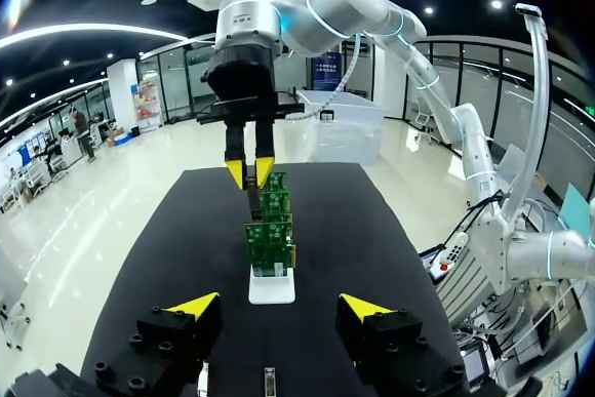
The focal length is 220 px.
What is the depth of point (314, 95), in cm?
270.7
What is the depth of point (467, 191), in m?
2.134
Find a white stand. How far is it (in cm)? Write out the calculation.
Position in the image: (266, 289)
Endpoints: (250, 285), (294, 286)
Apparent span = √((294 − 250)² + (286 − 285)²) = 44 px
Real span ≈ 7.9 cm
Distance = focal length × real span ÷ apparent span = 220 × 7.9 ÷ 44 = 39.5 cm
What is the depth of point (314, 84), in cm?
418.0
